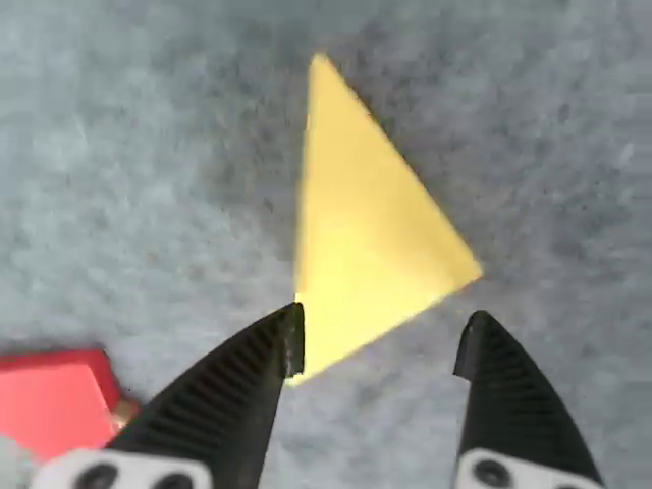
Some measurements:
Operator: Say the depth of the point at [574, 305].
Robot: 135 millimetres
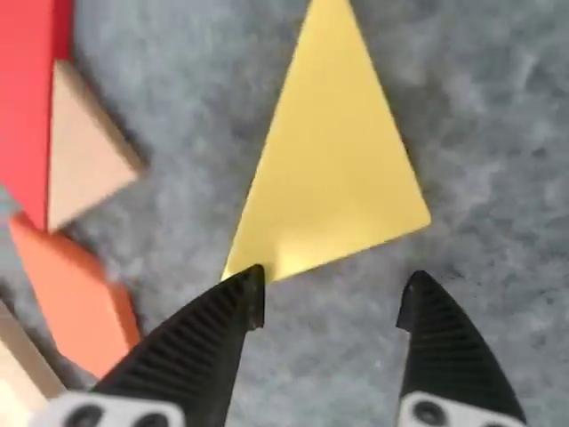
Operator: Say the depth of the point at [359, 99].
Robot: 100 millimetres
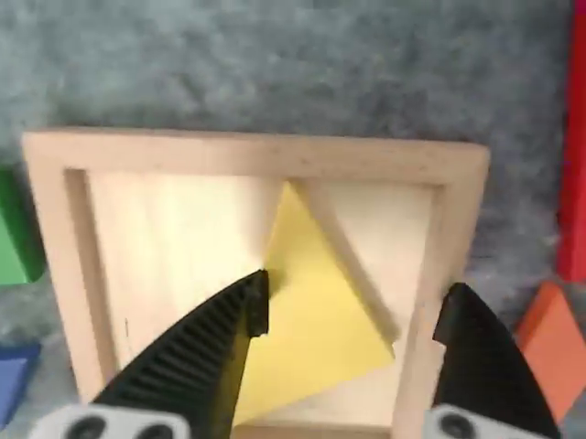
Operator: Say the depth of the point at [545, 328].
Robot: 127 millimetres
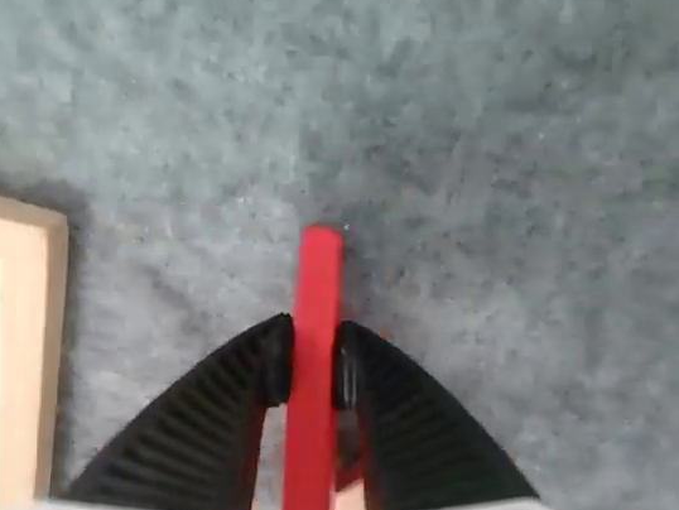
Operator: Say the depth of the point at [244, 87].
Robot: 108 millimetres
